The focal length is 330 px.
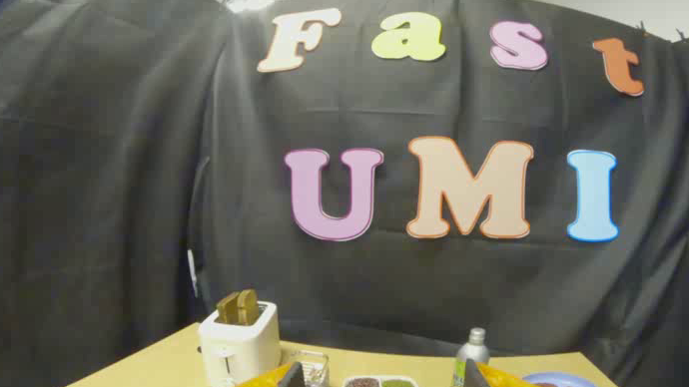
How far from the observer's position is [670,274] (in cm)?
61.1

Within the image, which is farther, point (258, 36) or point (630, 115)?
point (258, 36)

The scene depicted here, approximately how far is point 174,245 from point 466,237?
2.875 feet

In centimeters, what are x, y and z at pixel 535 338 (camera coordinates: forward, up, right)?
(72.7, -46.5, 53.9)

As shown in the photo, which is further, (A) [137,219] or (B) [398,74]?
(B) [398,74]

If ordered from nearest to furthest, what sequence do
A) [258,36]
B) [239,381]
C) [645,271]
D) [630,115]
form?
[239,381]
[645,271]
[630,115]
[258,36]

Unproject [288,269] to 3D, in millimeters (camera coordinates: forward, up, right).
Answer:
(948, -256, -174)

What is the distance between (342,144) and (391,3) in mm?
674

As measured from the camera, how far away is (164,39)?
2.804ft

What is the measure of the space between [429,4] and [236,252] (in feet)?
3.90

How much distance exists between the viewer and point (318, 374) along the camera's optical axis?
1.608 ft

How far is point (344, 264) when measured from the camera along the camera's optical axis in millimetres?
908

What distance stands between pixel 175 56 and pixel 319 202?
0.78 meters

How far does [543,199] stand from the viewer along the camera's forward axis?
0.80 metres

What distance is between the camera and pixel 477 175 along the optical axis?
85.2 cm

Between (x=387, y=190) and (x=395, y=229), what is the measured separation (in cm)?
12.9

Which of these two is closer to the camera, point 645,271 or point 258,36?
point 645,271

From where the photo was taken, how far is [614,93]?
0.79 m

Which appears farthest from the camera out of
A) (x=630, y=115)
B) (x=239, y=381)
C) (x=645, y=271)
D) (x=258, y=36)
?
(x=258, y=36)

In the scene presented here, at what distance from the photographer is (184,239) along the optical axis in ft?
3.16

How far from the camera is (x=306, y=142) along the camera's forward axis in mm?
992

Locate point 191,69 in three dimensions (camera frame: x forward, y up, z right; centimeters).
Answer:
(99.1, 51.8, -55.2)

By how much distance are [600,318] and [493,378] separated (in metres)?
0.96
